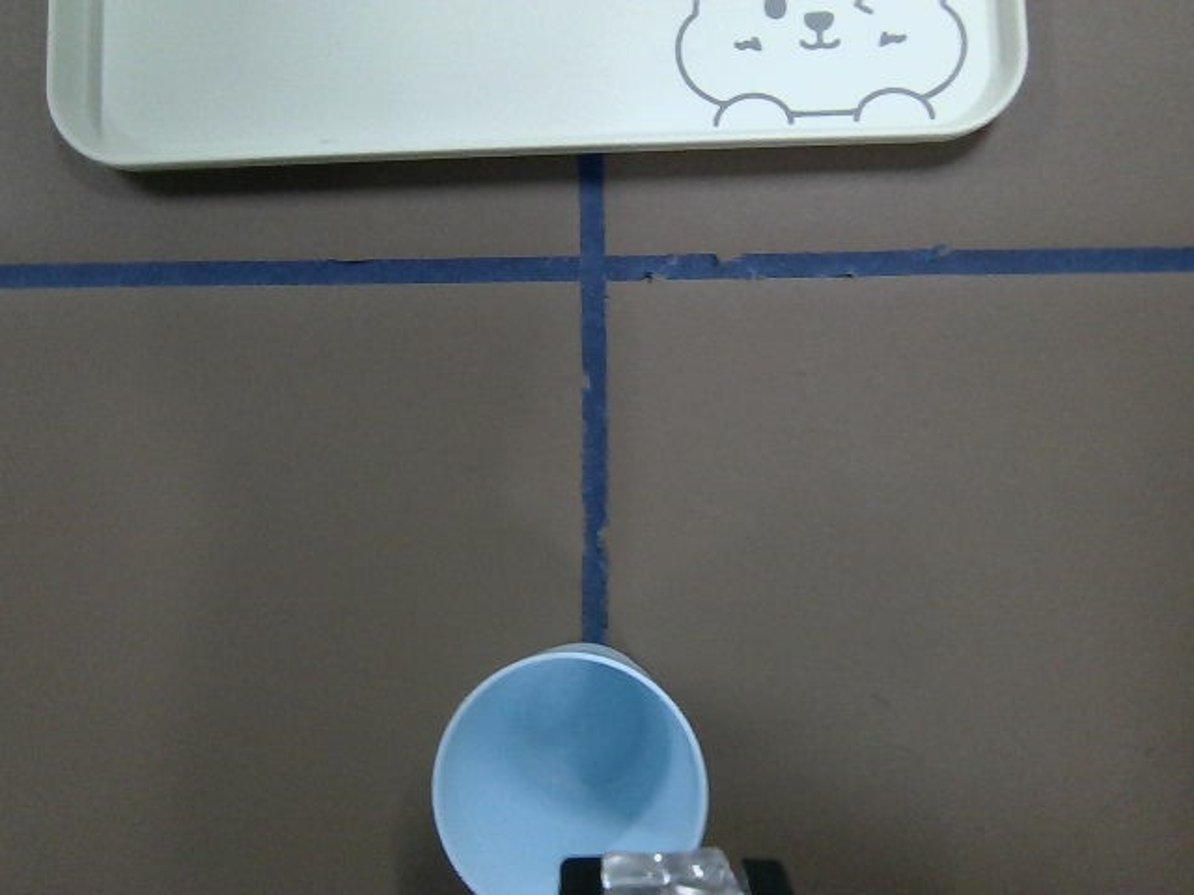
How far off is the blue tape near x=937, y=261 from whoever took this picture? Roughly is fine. 13in
